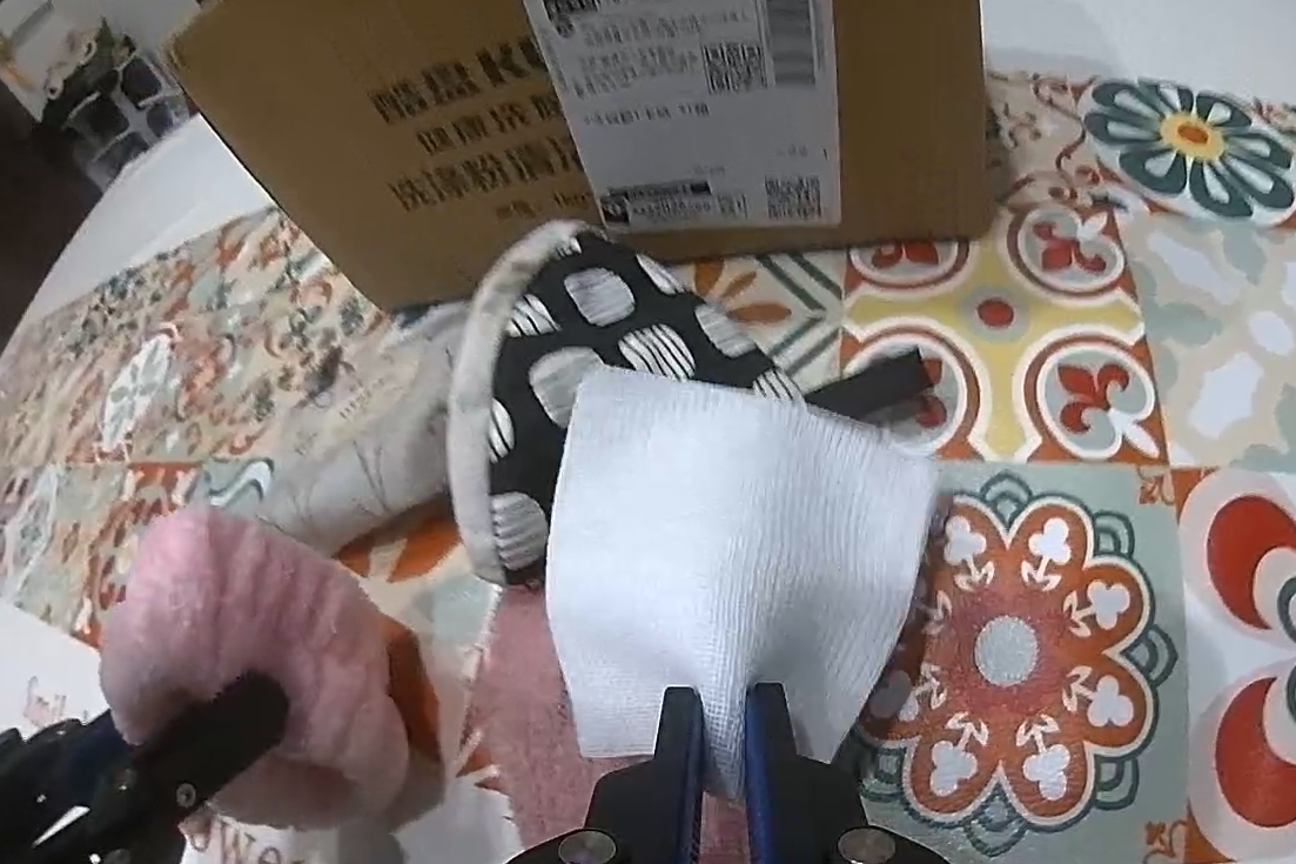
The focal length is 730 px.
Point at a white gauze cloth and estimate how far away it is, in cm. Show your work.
Pixel: (731, 536)
Edges: (548, 551), (897, 631)
Size in pixels = √((897 - 548)² + (631 - 551)²) = 358 px
Real size ≈ 6.9 cm
Distance from the camera = focal length × real size / size in pixels = 730 × 6.9 / 358 = 14.1 cm
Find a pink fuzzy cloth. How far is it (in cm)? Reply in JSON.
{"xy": [222, 595], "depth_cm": 12.8}
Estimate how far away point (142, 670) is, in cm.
11.5
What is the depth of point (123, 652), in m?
0.114
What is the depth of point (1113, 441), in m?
0.168
